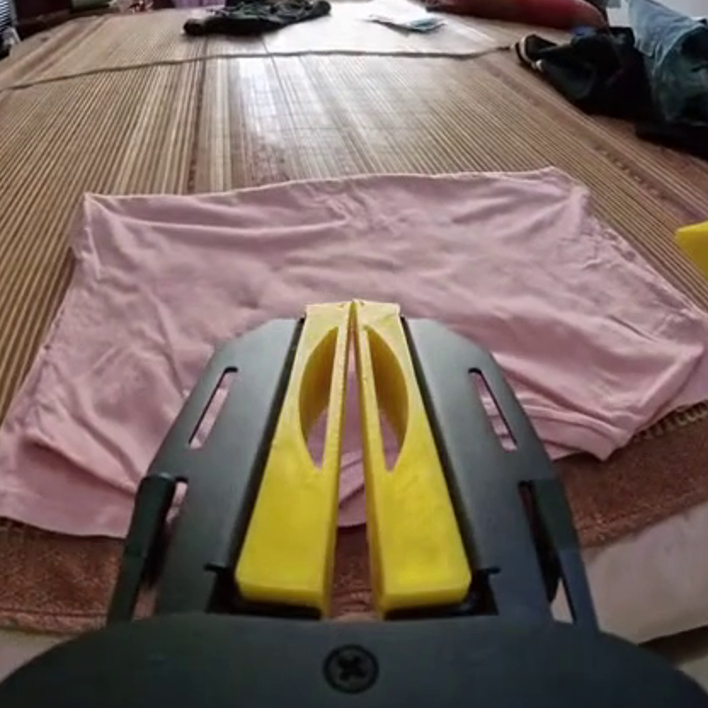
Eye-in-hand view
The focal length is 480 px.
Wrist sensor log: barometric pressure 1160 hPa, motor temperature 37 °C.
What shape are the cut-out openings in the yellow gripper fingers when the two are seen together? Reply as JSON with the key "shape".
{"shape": "oval"}
How much farther from the viewer is the point at (426, 0) than the woven mat at pixel (203, 119)? I need it in cm.
127
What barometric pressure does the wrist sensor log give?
1160 hPa
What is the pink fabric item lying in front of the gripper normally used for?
Wearing as clothing
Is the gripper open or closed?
The gripper is closed, with its fingertips together.
Of the point at (616, 346) and the point at (506, 14), which one is farther from the camera?
point at (506, 14)
